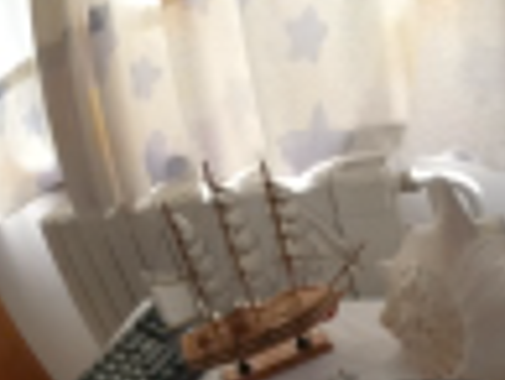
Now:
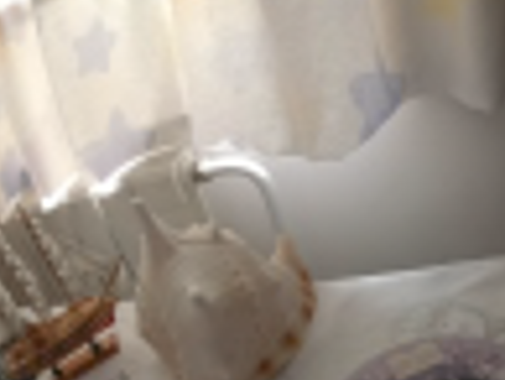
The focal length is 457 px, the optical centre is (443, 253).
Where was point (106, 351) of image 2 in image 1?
[316, 348]
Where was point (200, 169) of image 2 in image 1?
[411, 177]
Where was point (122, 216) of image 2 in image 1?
[313, 217]
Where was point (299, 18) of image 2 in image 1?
out of view
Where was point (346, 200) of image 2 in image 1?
out of view
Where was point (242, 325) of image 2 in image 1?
out of view
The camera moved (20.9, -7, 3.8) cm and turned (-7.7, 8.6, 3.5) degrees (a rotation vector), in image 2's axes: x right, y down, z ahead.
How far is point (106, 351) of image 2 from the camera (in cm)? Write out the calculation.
Same point in image 1: (316, 348)
Lens distortion: too large to triangulate
Estimated depth ≈ 43.3 cm
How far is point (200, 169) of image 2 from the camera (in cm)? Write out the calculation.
Same point in image 1: (411, 177)
Lens distortion: too large to triangulate
Estimated depth ≈ 60.9 cm
